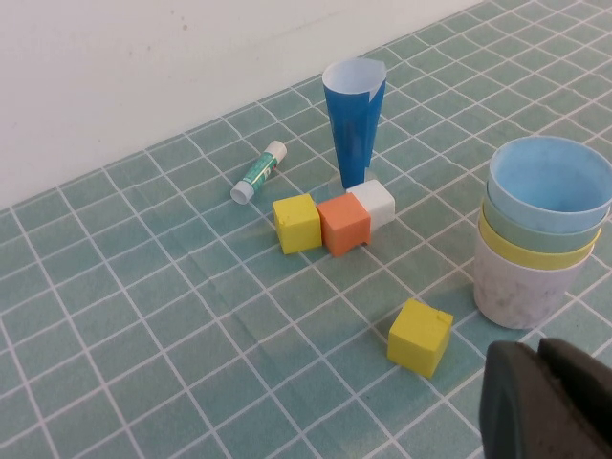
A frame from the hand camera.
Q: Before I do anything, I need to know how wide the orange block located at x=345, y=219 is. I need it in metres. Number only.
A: 0.042
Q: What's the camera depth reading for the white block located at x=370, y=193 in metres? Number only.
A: 0.517
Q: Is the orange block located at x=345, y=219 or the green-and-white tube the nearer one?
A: orange block
